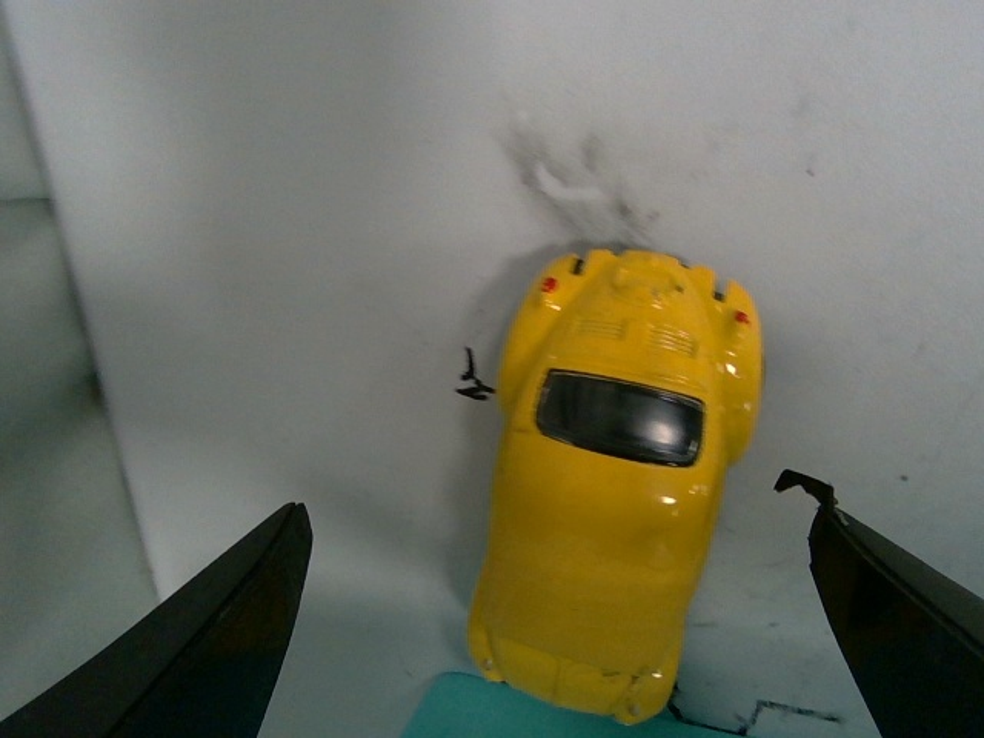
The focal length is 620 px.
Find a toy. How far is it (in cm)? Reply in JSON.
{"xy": [631, 375], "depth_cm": 9.2}
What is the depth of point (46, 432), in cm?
15.2
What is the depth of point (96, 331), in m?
0.147
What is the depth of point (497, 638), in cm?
11.2
